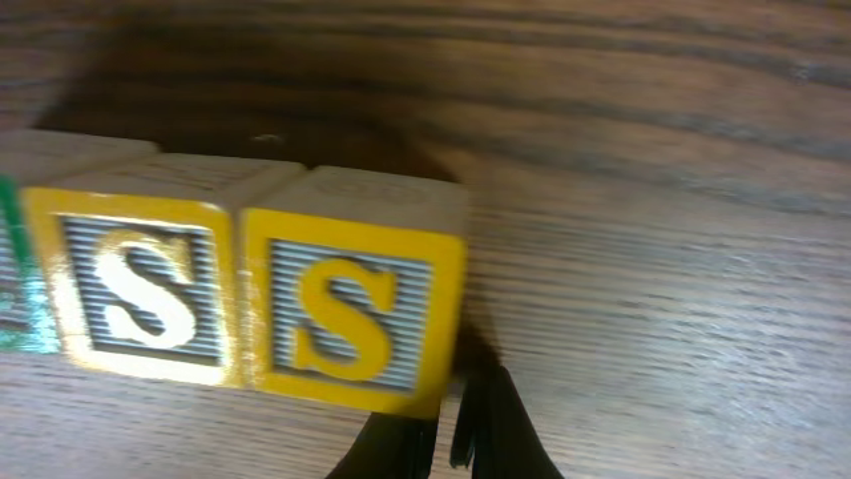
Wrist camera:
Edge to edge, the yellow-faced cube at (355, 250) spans 1.2 in.
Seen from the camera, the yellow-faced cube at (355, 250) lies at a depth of 2.3 in.
